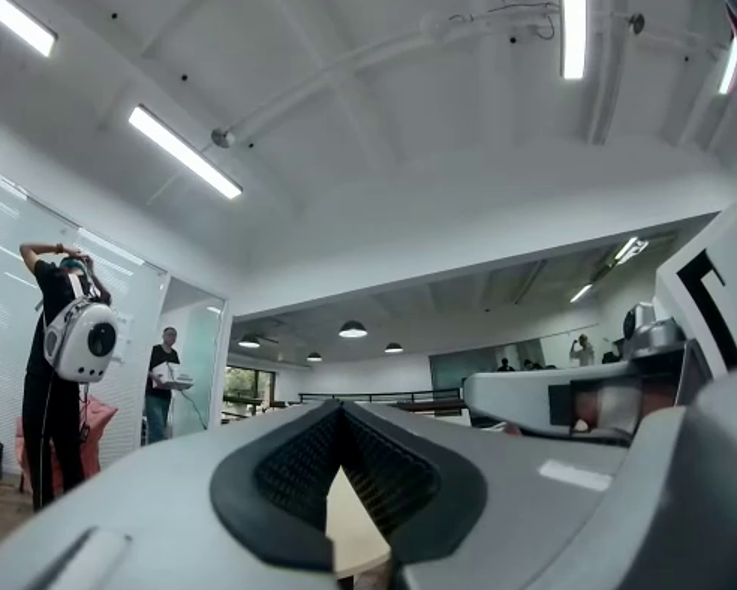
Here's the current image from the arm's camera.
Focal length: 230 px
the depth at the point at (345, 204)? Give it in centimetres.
299.7
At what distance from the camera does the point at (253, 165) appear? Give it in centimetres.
244.6
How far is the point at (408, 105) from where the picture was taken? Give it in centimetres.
208.8
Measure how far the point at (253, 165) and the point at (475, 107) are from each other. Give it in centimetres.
280.8
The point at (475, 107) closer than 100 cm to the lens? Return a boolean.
False
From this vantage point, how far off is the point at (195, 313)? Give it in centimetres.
256.5
